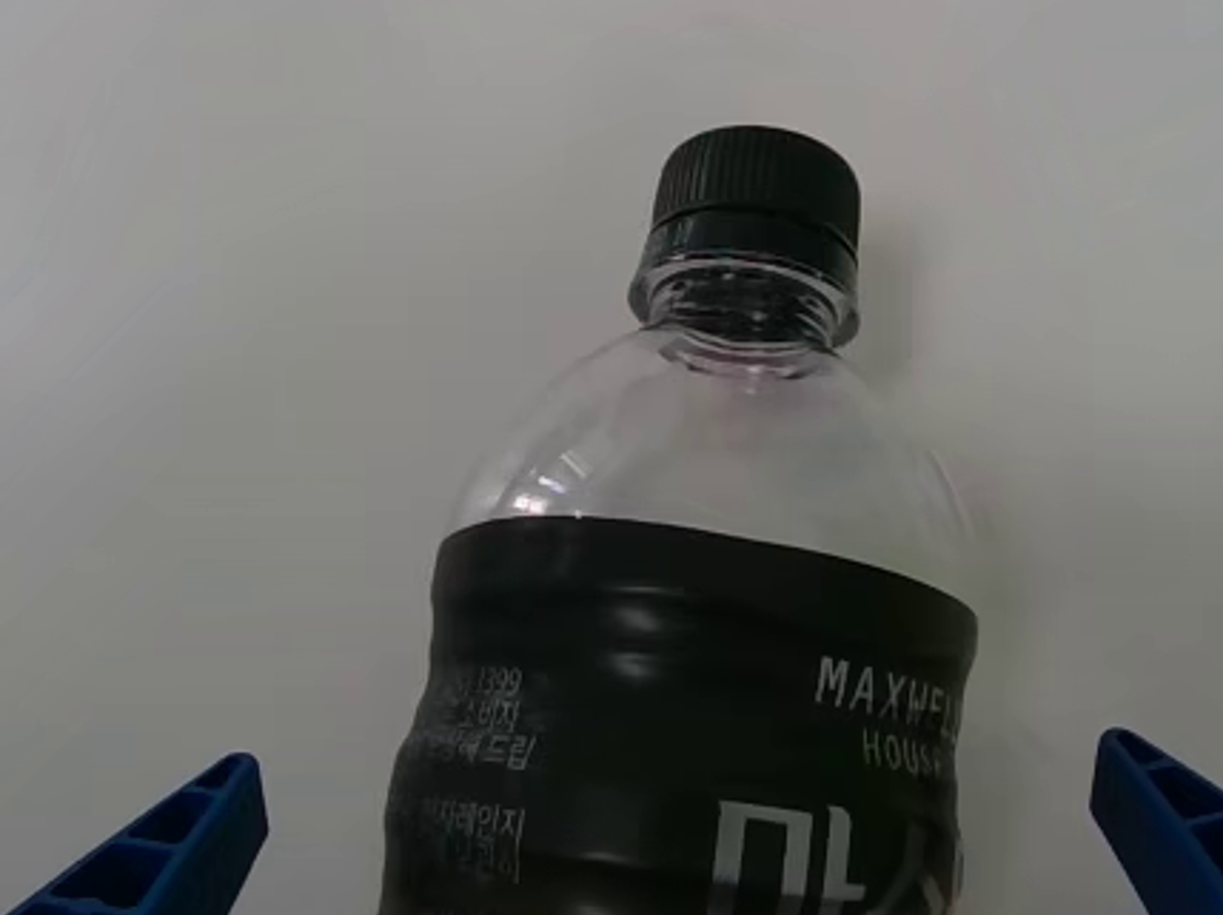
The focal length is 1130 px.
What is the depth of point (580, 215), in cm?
21.0
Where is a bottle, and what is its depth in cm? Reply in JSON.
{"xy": [671, 825], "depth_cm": 10.5}
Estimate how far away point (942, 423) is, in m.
0.19
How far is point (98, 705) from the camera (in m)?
0.19
